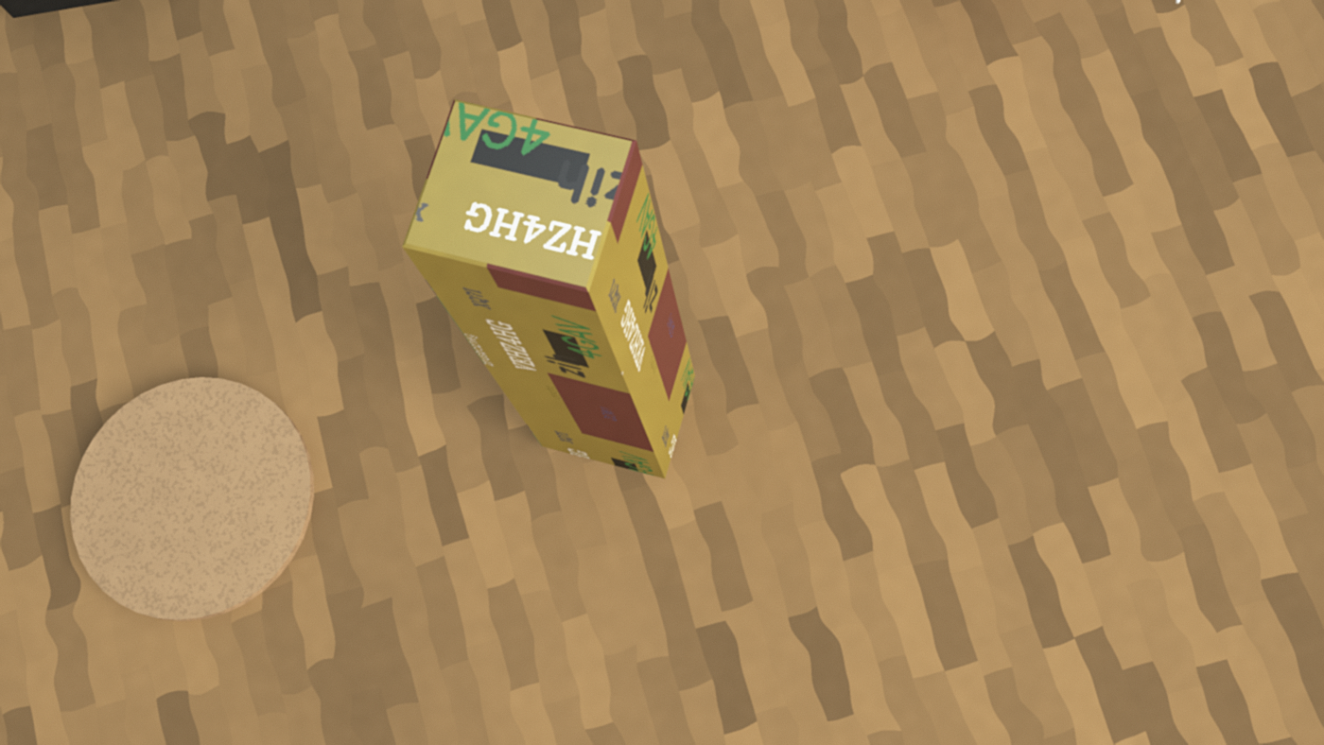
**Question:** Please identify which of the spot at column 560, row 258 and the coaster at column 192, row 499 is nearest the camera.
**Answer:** the spot at column 560, row 258

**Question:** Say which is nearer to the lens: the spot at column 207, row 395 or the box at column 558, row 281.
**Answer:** the box at column 558, row 281

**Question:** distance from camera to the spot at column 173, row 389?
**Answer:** 54.7cm

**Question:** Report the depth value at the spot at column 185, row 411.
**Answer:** 54.4cm

